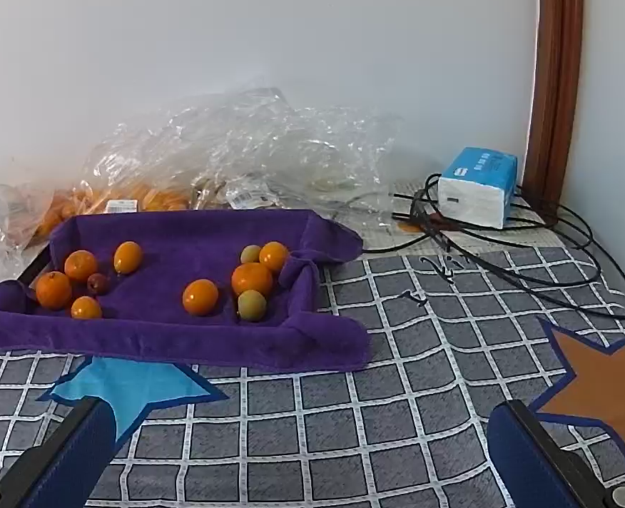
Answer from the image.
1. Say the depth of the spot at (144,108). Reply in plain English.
From the lens, the spot at (144,108) is about 601 mm away.
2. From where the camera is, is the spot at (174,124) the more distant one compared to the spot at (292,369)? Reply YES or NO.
YES
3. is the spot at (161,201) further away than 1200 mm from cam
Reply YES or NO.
NO
